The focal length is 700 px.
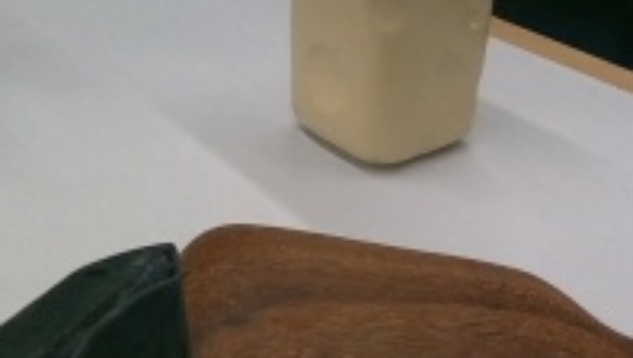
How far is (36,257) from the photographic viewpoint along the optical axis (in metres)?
0.29

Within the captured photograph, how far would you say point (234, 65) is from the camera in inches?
18.66

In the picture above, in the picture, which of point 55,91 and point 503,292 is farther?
point 55,91

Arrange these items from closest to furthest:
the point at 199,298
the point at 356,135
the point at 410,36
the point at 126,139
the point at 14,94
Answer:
1. the point at 199,298
2. the point at 410,36
3. the point at 356,135
4. the point at 126,139
5. the point at 14,94

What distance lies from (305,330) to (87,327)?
11.4cm

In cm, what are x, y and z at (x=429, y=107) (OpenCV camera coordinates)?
(5.7, -3.6, 34.5)

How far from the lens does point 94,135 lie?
0.38 meters

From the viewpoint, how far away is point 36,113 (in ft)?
1.32

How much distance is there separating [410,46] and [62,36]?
27.7cm

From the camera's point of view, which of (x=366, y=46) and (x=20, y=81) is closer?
(x=366, y=46)

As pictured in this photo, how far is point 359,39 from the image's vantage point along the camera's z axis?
32.2 cm

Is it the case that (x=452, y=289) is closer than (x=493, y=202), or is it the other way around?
(x=452, y=289)

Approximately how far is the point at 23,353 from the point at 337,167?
293 millimetres

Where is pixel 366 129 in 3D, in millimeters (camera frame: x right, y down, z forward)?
(25, -24, 342)

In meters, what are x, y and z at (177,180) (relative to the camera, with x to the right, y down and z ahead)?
(-0.063, 0.001, 0.344)

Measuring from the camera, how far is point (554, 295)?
21.1cm

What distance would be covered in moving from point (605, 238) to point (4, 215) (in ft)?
0.85

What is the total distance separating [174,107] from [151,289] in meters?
0.34

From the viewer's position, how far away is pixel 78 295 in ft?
0.26

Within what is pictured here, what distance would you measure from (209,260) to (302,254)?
0.03 m

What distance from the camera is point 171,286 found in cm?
8.5

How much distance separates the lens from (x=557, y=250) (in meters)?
0.30

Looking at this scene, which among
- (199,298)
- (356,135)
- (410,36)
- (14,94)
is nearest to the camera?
(199,298)
